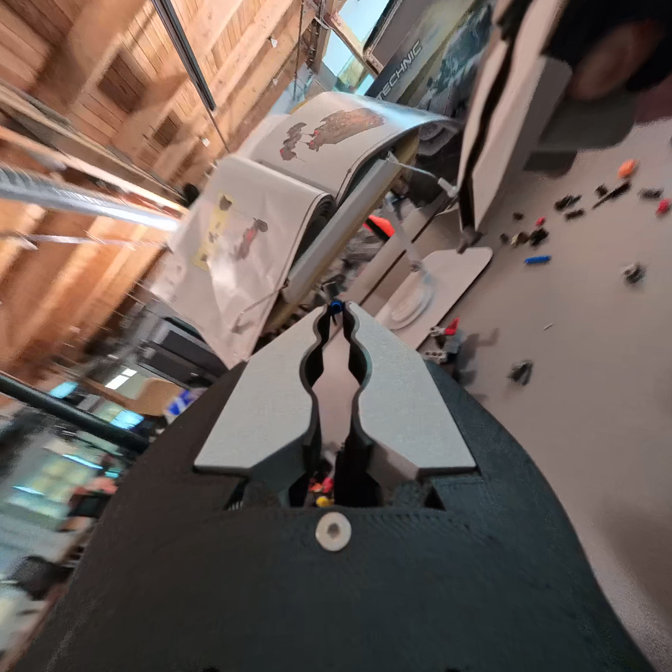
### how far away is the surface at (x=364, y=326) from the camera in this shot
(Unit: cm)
Approximately 11.3 cm.

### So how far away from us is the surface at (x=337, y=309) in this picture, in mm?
Somewhere near 145 mm.

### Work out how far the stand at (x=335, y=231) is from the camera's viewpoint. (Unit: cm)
Approximately 32.7 cm.

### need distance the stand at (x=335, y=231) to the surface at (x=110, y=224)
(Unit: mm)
I'd say 5929 mm.

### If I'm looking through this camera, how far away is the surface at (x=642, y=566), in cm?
Maybe 12.7 cm.

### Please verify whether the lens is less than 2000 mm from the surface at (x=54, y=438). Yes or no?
no

